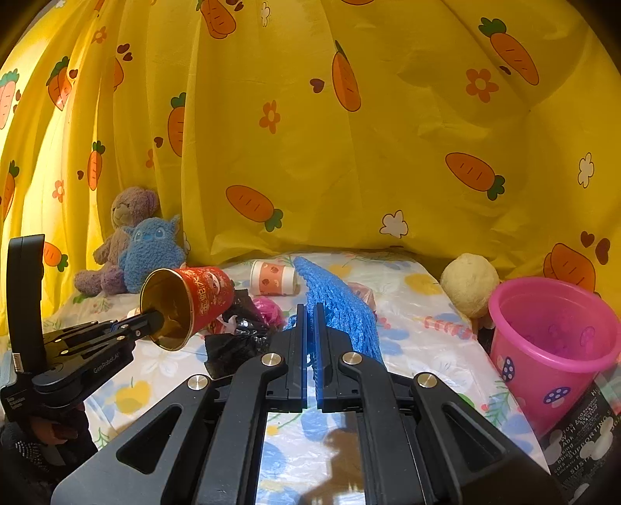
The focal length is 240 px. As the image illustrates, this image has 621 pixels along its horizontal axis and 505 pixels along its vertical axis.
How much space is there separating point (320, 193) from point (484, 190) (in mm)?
405

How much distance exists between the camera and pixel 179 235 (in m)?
0.600

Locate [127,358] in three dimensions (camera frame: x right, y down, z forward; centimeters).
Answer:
(-12.4, 7.2, 11.9)

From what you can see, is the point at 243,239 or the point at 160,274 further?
the point at 243,239

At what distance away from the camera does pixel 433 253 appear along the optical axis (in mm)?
513

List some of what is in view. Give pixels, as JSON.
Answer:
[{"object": "black bag", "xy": [582, 443]}]

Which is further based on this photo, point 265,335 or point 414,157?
point 414,157

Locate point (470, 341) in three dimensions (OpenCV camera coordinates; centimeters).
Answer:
(23.2, 12.5, 26.9)

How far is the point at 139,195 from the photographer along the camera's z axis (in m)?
0.613

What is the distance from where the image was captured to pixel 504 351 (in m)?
0.198

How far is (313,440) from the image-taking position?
0.184m

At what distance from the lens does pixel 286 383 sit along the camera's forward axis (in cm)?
7.1

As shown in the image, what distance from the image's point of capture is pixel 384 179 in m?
0.444

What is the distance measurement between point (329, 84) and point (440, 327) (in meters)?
0.464

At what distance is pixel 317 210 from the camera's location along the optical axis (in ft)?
1.716

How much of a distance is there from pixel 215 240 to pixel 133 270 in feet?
0.791

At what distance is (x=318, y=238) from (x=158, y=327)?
16.97 inches
